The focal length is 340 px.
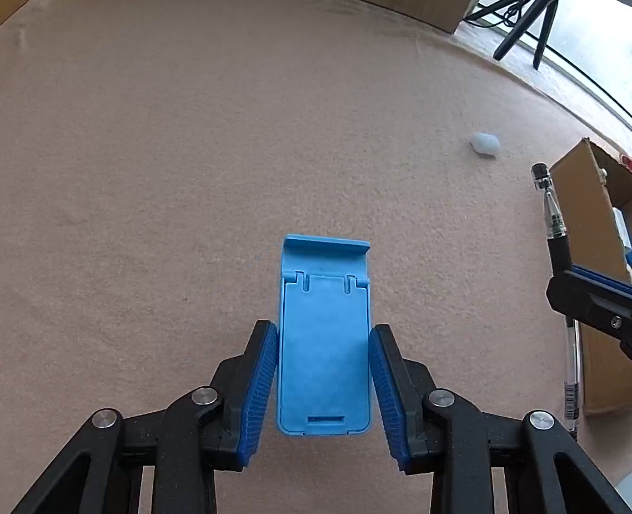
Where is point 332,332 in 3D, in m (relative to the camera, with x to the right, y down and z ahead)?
(0.006, 0.027, 0.123)

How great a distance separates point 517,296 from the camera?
22.0 cm

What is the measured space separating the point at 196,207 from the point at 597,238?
31.4 centimetres

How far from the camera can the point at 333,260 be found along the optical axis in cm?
13.4

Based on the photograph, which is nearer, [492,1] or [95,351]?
[95,351]

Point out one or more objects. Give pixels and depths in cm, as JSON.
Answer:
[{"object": "blue phone stand", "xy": [324, 335], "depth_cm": 12.2}]

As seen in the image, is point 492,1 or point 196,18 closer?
point 196,18

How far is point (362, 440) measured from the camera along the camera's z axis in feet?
0.511

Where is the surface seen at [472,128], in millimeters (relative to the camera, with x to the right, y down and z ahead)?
(150, -122, 287)

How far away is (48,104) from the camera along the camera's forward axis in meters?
0.179

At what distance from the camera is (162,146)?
0.192 metres

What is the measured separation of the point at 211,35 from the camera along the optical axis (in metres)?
0.248

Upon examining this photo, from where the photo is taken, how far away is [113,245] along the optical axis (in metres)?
0.161

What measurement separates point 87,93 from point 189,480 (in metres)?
0.260

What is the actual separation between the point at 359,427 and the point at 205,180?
0.155m

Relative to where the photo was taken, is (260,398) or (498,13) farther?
(498,13)

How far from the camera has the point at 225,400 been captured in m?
0.080

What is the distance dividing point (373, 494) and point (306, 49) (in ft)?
1.106
